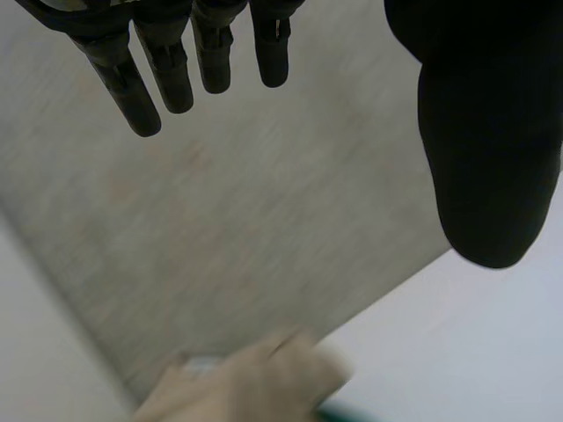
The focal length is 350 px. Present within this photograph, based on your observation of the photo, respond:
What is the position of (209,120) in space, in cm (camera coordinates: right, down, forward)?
(-12.5, -16.2, 59.5)

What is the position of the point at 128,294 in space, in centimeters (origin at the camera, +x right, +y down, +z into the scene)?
(-25.9, 13.5, 58.0)

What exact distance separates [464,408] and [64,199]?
0.619m

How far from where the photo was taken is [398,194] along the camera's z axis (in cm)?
65.4

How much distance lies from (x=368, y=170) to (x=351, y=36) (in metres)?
0.248

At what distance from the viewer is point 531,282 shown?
444mm

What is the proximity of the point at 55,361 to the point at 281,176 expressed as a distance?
17.70 inches

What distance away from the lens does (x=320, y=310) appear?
633mm

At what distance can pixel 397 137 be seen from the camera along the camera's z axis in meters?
0.652

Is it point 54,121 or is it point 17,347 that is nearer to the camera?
point 17,347

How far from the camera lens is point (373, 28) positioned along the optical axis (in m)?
0.640

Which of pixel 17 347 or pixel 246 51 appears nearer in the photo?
pixel 17 347

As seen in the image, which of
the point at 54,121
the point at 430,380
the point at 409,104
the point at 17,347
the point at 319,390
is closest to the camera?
the point at 319,390

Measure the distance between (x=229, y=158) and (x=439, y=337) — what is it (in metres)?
0.423

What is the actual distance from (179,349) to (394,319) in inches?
14.47

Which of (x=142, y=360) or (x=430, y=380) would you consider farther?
(x=142, y=360)

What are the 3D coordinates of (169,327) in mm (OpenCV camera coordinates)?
(-194, 196, 592)

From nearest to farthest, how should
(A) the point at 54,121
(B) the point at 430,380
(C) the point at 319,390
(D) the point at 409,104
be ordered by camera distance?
(C) the point at 319,390, (B) the point at 430,380, (A) the point at 54,121, (D) the point at 409,104

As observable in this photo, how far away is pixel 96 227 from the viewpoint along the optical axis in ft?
1.867

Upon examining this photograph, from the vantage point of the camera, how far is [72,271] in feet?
1.853

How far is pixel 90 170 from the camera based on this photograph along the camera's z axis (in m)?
0.565

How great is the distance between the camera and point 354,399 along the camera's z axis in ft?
1.437

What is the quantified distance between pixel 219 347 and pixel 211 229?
20.8cm
